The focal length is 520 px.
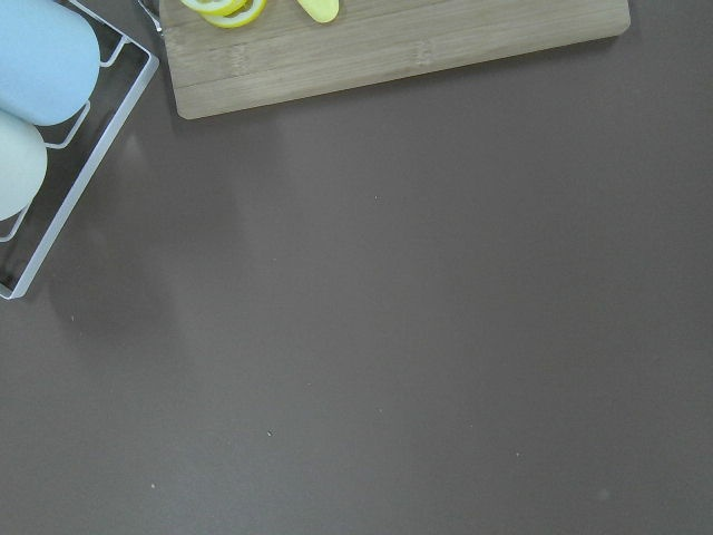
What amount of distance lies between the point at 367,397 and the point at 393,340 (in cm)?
5.1

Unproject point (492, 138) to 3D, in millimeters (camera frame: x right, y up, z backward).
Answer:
(102, 99, -388)

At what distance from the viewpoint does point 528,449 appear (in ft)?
1.325

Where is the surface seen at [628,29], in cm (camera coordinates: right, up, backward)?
(19.6, 17.4, -37.3)

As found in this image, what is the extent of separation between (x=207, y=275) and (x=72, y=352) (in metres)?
0.136

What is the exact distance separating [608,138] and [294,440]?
0.335 m

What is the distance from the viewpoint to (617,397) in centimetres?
39.4

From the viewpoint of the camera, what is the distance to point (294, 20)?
1.238 feet

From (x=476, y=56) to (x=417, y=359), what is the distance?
9.02 inches

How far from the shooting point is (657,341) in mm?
388

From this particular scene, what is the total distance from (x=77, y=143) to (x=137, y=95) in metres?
0.063

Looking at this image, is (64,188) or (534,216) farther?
(64,188)

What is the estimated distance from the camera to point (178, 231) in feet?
1.368

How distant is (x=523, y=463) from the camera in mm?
405

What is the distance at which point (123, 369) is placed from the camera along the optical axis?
1.415ft

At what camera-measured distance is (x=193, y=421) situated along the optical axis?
0.429 metres

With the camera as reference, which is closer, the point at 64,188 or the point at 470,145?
the point at 470,145

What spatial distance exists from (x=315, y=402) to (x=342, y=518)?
99 millimetres

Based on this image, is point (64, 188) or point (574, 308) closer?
point (574, 308)

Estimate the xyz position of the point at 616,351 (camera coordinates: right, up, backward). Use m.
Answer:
(0.196, -0.061, -0.392)

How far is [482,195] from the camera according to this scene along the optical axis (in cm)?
39.2
